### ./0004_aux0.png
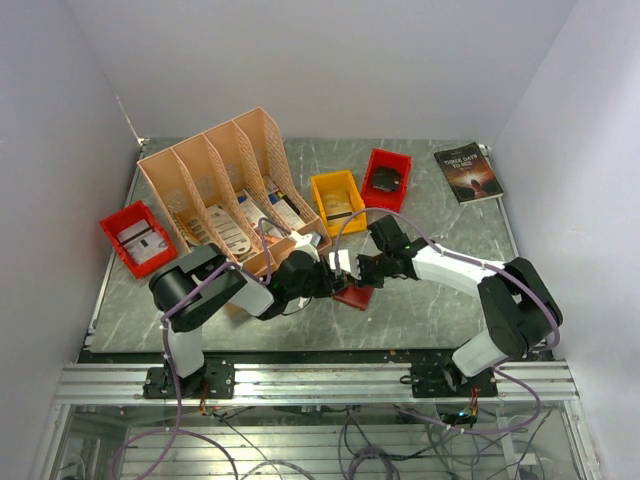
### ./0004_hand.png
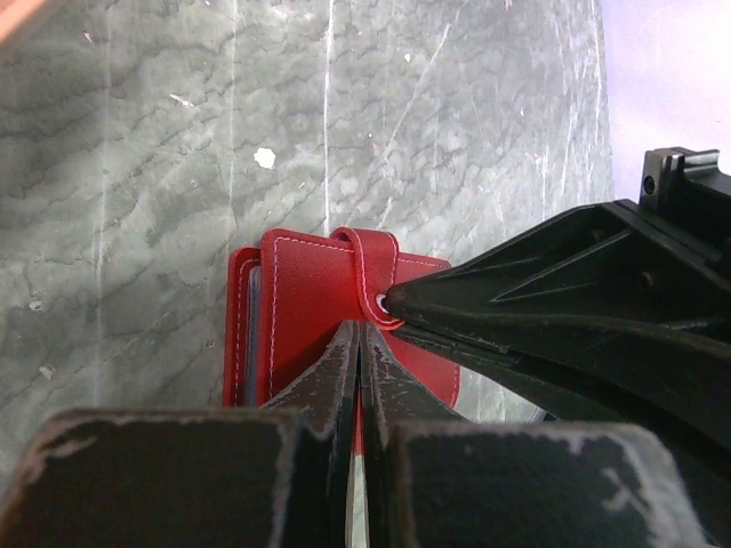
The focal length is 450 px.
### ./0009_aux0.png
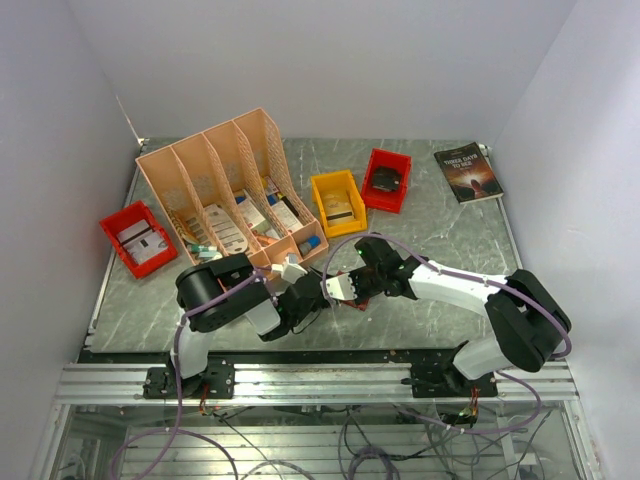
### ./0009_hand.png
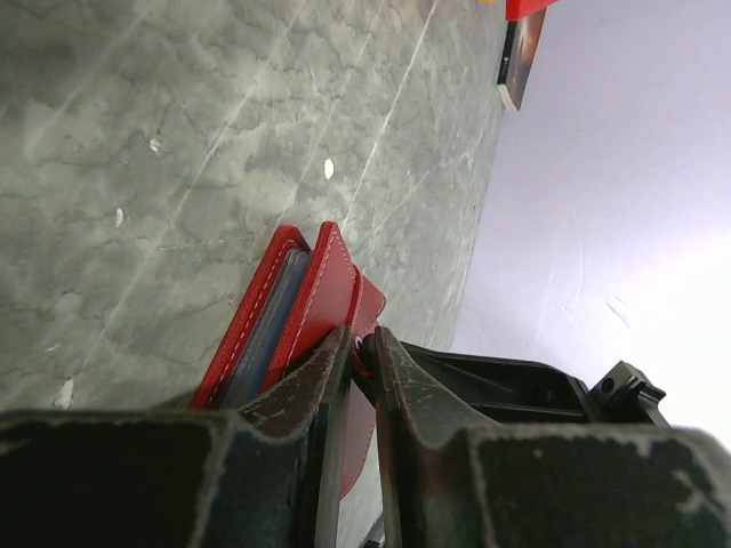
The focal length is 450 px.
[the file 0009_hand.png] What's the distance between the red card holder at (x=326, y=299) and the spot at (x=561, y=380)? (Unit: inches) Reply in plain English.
Looks like 3.8 inches.
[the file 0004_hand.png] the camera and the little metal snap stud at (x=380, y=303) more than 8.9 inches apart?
No
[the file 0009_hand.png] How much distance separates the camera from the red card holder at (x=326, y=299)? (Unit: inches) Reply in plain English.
5.3 inches from the camera.
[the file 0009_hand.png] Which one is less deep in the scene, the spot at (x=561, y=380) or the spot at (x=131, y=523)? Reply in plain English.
Closer: the spot at (x=131, y=523)
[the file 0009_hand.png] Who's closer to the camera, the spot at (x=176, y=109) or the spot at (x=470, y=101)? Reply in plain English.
Should be the spot at (x=176, y=109).
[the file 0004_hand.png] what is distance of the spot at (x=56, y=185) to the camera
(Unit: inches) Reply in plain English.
4.0 inches or so.
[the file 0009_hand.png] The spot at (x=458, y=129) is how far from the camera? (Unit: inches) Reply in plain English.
Depth: 13.7 inches.
